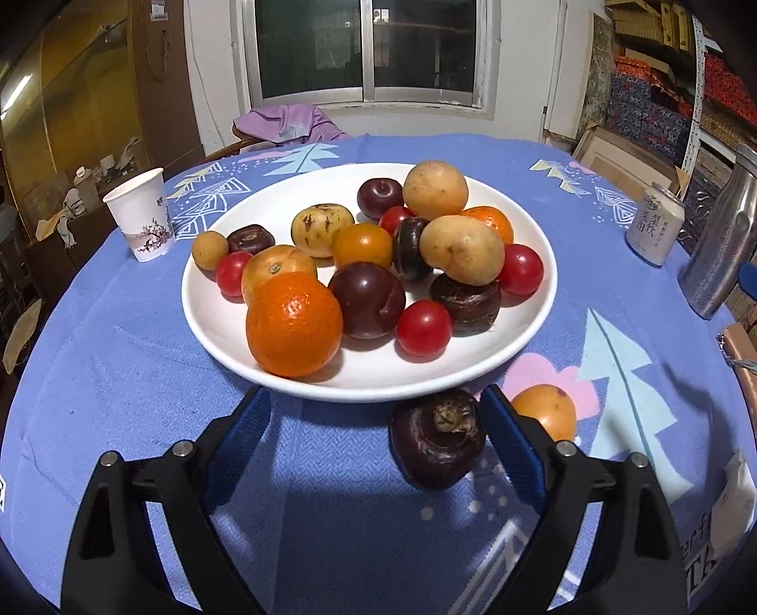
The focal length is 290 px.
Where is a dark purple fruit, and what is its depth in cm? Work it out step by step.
Position in the image: (369, 295)
Edge pixels: (357, 262), (382, 335)
Size in the image = sqrt((382 - 357)^2 + (335 - 262)^2) = 77 px
Real size ≈ 3.7 cm
Distance = focal length * real size / size in the image = 290 * 3.7 / 77 = 13.9 cm
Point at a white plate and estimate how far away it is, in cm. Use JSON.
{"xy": [366, 370], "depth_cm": 14.2}
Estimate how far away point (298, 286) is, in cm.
11.4
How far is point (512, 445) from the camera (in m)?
0.08
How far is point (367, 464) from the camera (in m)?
0.12
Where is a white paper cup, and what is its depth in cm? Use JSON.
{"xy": [137, 208], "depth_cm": 19.7}
